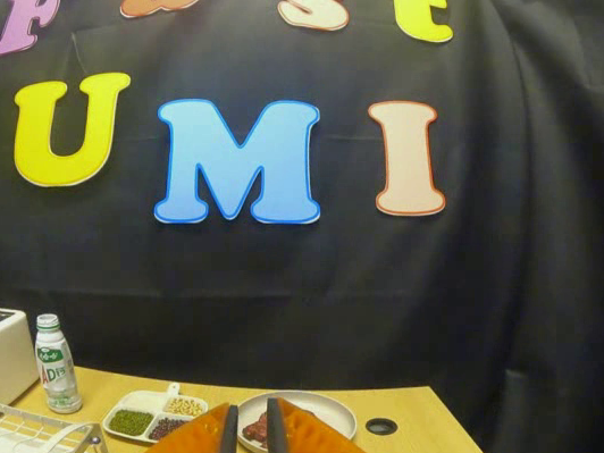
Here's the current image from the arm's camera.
I'm wondering how far the small bottle @ (55,362) is from the divided white snack tray @ (151,416).
(A) 8 centimeters
(B) 29 centimeters
(C) 19 centimeters
(D) 12 centimeters
Answer: (C) 19 centimeters
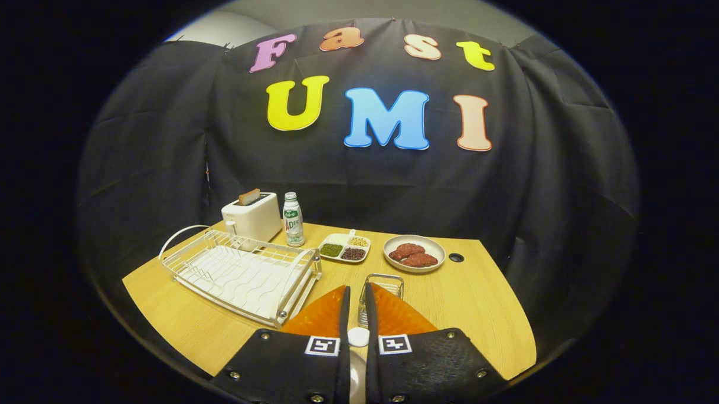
I'm wondering how far the point at (260,140) is from the small bottle @ (293,220).
(A) 53 centimeters
(B) 74 centimeters
(C) 105 centimeters
Answer: (A) 53 centimeters
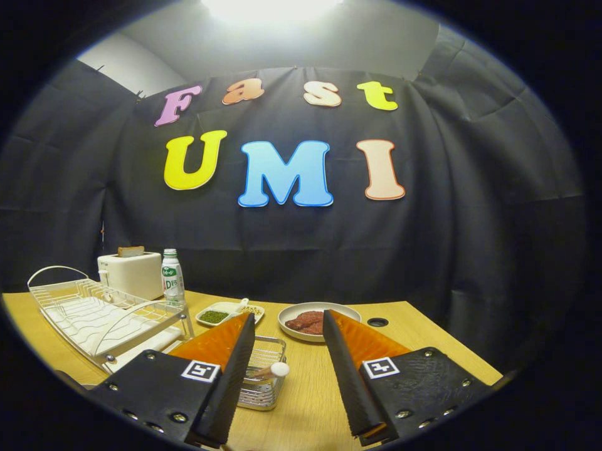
I'm wondering how far the point at (369,268) is from the bottle @ (172,279).
(A) 100 centimeters
(B) 43 centimeters
(C) 28 centimeters
(D) 66 centimeters
Answer: (D) 66 centimeters
